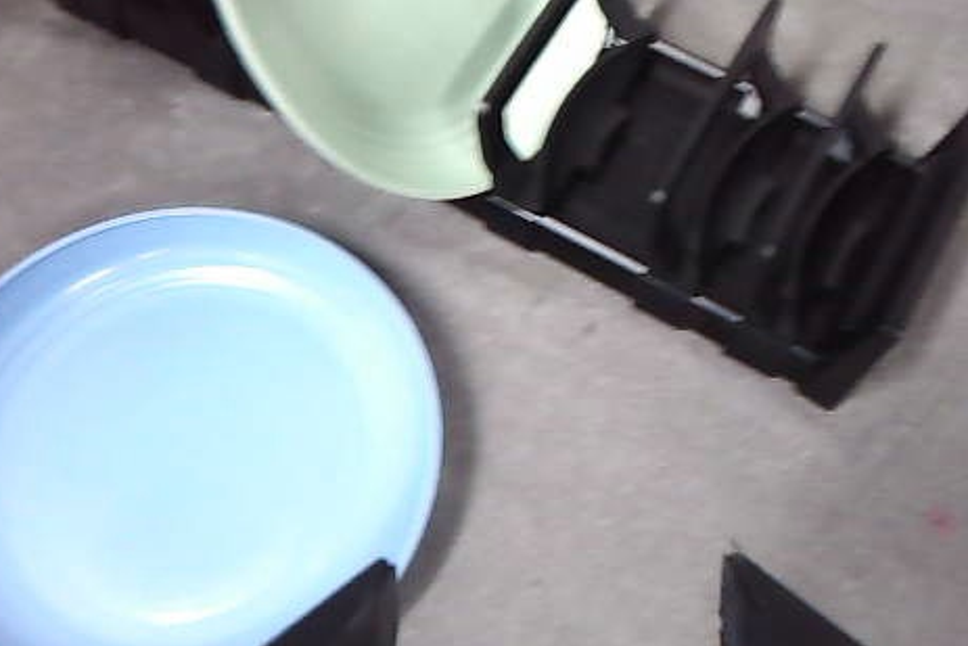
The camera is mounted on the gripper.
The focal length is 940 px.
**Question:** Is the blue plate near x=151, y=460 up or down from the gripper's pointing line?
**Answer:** down

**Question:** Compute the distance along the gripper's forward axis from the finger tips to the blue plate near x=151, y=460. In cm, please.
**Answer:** 22.2

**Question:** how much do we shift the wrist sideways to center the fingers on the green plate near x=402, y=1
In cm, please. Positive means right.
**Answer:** -6.0

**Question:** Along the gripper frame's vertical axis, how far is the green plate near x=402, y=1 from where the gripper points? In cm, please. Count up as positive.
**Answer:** 7.0

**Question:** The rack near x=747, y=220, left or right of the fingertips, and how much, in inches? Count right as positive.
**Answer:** 3.2

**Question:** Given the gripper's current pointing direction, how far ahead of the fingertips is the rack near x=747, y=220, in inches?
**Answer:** 11.5

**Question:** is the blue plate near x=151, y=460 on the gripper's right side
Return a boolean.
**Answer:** false

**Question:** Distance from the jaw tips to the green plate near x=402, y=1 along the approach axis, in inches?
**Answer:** 11.8

